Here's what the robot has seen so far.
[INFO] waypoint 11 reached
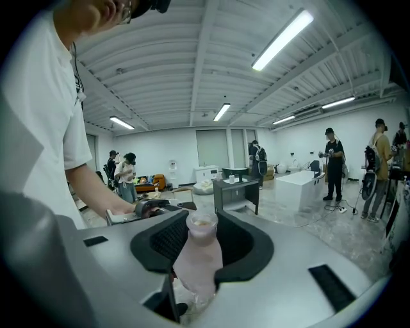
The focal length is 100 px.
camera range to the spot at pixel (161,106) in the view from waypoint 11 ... 8.6ft
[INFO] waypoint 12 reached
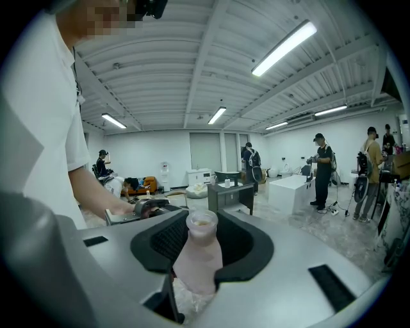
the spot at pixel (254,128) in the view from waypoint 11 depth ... 17.1ft
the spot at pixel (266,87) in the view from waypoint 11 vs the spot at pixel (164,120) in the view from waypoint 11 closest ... the spot at pixel (266,87) in the view from waypoint 11
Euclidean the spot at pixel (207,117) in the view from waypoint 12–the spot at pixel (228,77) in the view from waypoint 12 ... 7.0ft
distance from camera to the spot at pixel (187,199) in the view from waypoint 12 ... 10.2ft
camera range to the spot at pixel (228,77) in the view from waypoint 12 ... 5.3ft
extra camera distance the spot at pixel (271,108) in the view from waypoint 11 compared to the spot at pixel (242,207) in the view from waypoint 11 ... 3.4ft
